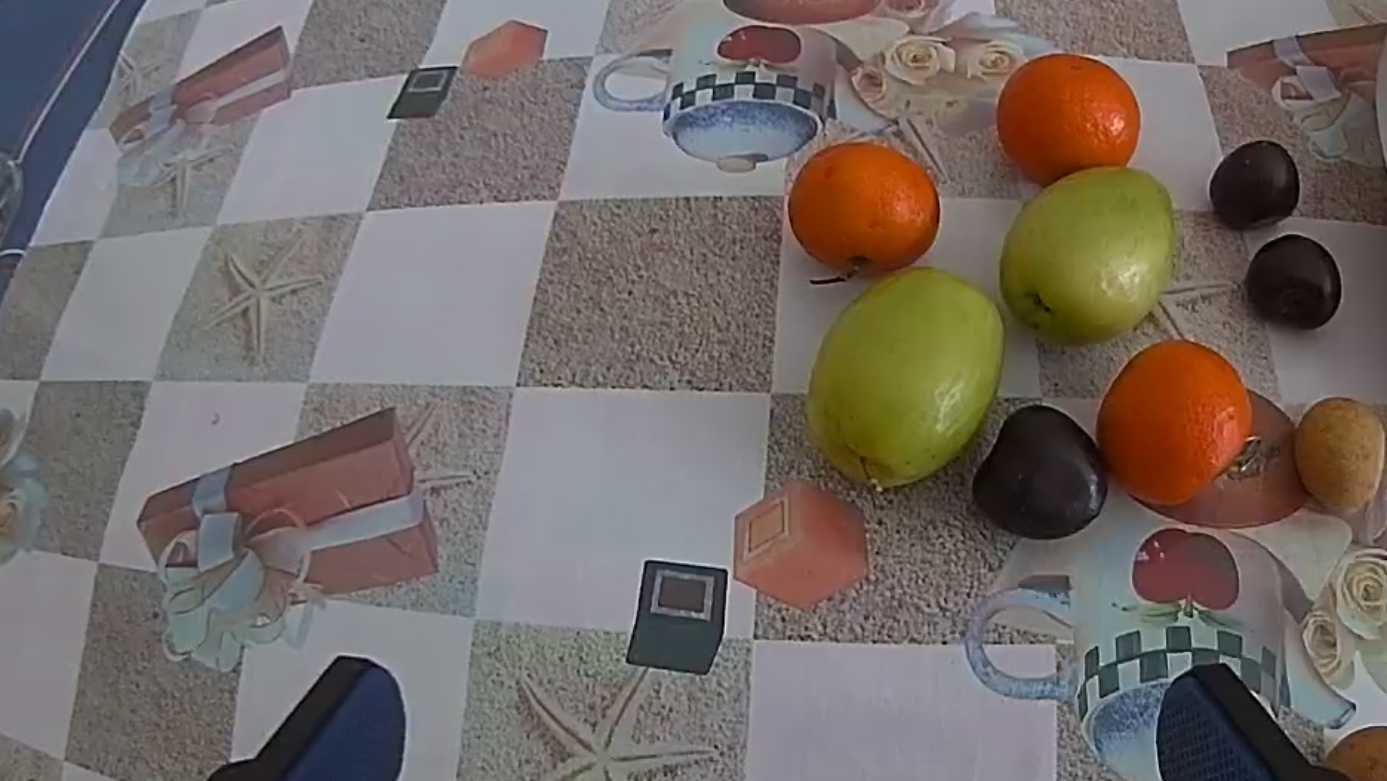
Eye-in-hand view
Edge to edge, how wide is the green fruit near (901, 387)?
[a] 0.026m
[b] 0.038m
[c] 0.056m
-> b
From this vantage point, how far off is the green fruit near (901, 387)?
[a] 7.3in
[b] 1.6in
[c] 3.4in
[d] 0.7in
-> a
